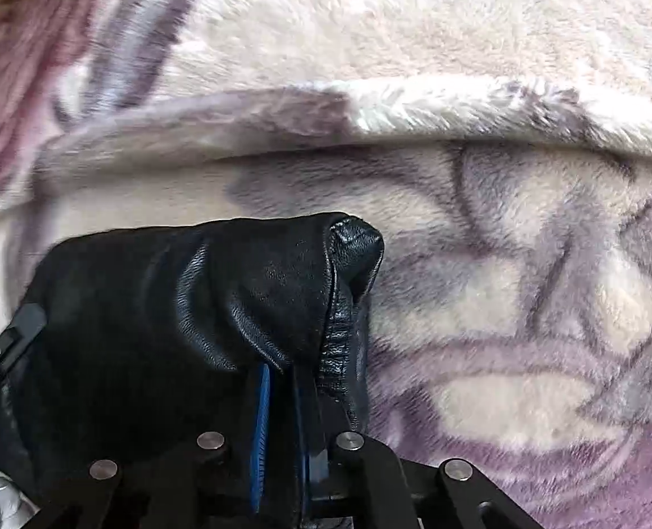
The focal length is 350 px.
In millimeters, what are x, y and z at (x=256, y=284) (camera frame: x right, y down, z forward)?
(-22, 7, 112)

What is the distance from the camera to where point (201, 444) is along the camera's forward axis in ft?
0.228

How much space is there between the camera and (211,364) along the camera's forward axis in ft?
0.382

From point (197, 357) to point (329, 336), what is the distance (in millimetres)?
49

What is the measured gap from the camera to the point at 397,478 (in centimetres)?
6.2

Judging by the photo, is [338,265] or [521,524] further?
[338,265]

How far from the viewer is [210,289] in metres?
0.118

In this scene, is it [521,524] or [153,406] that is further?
[153,406]

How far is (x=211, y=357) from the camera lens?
11.7 centimetres

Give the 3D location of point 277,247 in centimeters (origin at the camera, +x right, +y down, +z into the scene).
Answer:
(-1.6, -0.6, 11.4)

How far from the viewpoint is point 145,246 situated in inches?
5.13

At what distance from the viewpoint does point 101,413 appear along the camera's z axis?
125mm

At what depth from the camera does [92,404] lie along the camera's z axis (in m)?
0.126

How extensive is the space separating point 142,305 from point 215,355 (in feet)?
0.125

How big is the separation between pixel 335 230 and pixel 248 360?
5.3 centimetres

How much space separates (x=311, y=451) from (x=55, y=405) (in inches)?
5.84

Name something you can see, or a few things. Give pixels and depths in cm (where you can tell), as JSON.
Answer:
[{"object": "black leather jacket", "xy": [196, 306], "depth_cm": 11.9}, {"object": "floral blanket", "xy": [484, 68]}]

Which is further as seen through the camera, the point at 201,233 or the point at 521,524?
the point at 201,233
